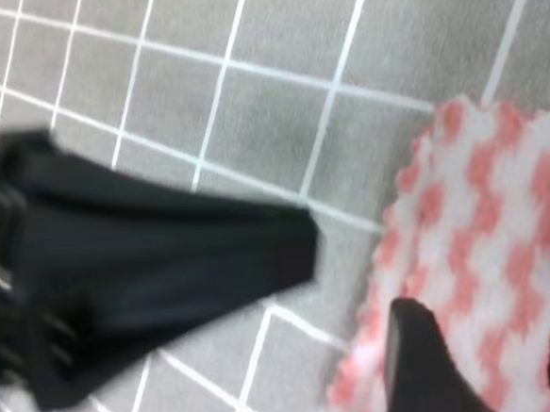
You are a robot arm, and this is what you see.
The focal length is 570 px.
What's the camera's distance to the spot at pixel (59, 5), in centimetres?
26.6 centimetres

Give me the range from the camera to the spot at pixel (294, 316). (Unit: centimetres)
18.9 centimetres

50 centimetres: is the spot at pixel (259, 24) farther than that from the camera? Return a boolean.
false

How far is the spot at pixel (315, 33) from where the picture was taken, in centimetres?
18.7 centimetres

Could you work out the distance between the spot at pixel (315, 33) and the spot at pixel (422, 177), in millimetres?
60 millimetres

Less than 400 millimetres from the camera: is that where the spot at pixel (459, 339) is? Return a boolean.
true

